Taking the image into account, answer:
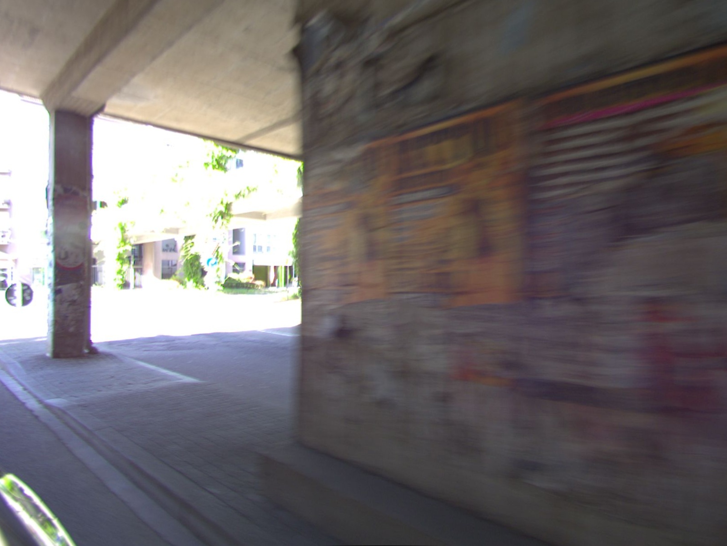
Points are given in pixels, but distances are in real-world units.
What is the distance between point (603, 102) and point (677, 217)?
1.65 feet

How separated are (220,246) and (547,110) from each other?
22.6 m

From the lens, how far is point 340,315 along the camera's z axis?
1471 cm

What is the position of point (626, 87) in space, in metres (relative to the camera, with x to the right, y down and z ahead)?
(0.96, -0.66, 1.61)

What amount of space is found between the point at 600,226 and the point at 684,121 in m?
0.43

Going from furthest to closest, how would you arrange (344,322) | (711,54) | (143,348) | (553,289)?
(344,322), (143,348), (553,289), (711,54)

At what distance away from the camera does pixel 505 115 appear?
196 cm

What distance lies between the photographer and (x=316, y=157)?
9.48 ft

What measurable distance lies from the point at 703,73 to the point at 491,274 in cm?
101

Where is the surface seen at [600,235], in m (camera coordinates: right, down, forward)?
(0.91, -0.14, 1.70)

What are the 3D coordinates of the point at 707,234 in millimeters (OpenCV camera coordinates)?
(1143, -124, 1457)

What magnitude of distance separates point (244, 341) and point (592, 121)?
10.6 meters

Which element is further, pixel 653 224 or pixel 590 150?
pixel 590 150

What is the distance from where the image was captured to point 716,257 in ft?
4.69

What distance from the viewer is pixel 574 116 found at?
175 centimetres

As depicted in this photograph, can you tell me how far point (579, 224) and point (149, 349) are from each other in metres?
10.1

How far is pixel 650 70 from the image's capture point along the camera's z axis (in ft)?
5.14

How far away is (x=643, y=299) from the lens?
159cm

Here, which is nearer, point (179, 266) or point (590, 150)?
point (590, 150)

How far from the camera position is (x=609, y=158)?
1.68m

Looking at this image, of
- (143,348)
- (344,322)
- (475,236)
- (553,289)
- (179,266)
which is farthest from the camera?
(179,266)

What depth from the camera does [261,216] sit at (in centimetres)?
2720

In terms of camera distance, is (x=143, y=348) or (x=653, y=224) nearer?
(x=653, y=224)
